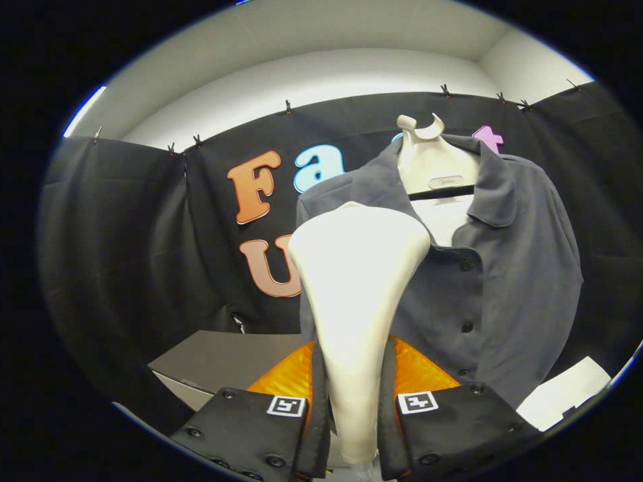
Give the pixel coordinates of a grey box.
x=218, y=361
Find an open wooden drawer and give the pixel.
I don't see an open wooden drawer.
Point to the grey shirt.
x=506, y=268
